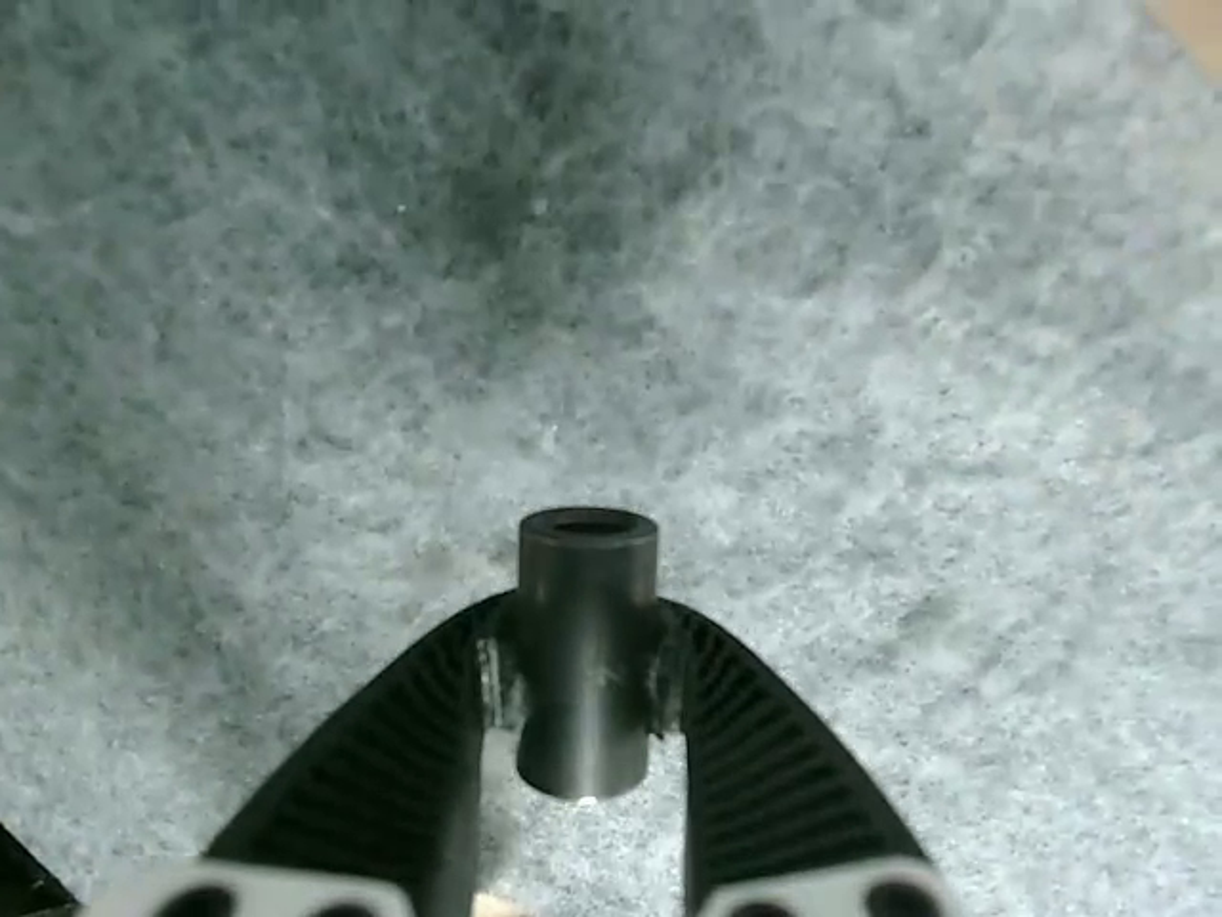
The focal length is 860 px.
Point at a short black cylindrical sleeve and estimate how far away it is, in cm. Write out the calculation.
Location: (587, 610)
Opposite edges: (582, 509), (582, 797)
Size in the image = 797 - 509 = 288 px
Physical size ≈ 3.8 cm
Distance = focal length · physical size / size in the image = 860 · 3.8 / 288 = 11.3 cm
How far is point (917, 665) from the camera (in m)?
0.195
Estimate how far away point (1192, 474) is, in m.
0.179
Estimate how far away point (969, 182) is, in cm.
15.9
